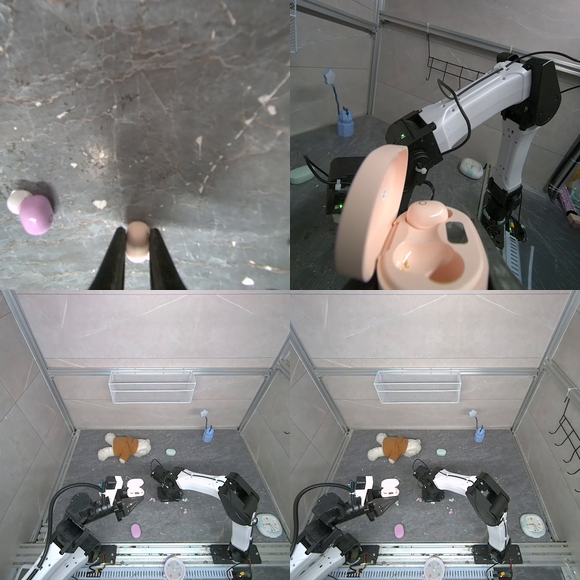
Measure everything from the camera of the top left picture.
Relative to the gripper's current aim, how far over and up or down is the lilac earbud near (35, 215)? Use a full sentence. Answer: The lateral and vertical move bringing the gripper in line with the lilac earbud near (35, 215) is 2.1 in left and 0.5 in up.
